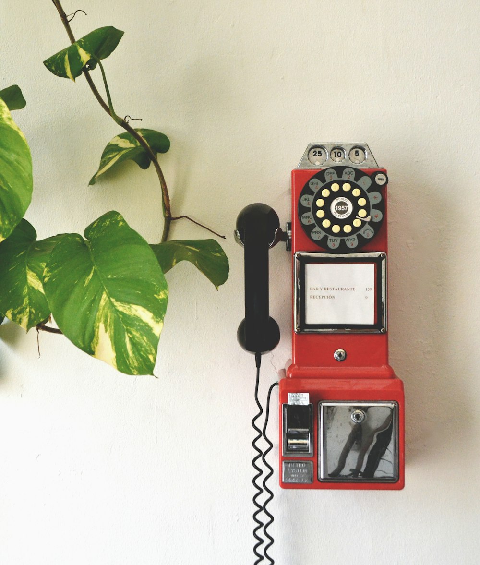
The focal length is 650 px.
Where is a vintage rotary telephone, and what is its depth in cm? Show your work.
Position in the image: (331, 324)
Edges: (317, 143), (342, 487)
Size in the image = √((342 - 317)² + (487 - 143)²) = 345 px
Actual size ≈ 46.6 cm
Distance from the camera = focal length · actual size / size in the image = 650 · 46.6 / 345 = 87.8 cm
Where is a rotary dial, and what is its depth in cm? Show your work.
Position in the image: (342, 207)
Edges: (306, 233), (385, 176)
Size in the image = √((385 - 306)² + (233 - 176)²) = 97 px
Actual size ≈ 13.0 cm
Distance from the camera = focal length · actual size / size in the image = 650 · 13.0 / 97 = 87.1 cm
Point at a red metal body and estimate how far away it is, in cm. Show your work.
Position in the image: (349, 372)
Edges: (317, 171), (355, 487)
Size in the image = √((355 - 317)² + (487 - 171)²) = 318 px
Actual size ≈ 43.4 cm
Distance from the camera = focal length · actual size / size in the image = 650 · 43.4 / 318 = 88.7 cm
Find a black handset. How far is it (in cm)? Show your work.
Position in the image: (257, 276)
Edges: (257, 203), (258, 352)
Size in the image = √((258 - 257)² + (352 - 203)²) = 149 px
Actual size ≈ 20.3 cm
Distance from the camera = focal length · actual size / size in the image = 650 · 20.3 / 149 = 88.6 cm
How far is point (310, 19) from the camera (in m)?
0.975
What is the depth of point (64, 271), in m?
0.754
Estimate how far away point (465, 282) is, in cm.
96.8
